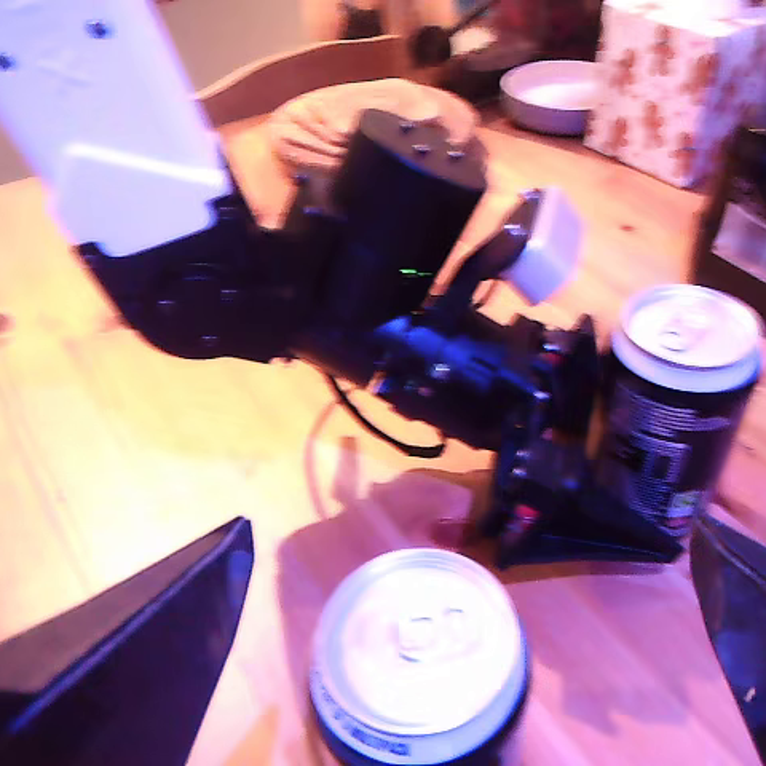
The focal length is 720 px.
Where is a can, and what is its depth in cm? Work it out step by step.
Position in the image: (420, 650)
Endpoints: (313, 657), (527, 657)
Span in pixels = 527 - 313 = 214 px
True span ~ 5.9 cm
Distance from the camera = focal length * true span / span in pixels = 720 * 5.9 / 214 = 19.9 cm
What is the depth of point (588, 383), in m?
0.33
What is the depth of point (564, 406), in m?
0.31
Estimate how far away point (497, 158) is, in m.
0.66
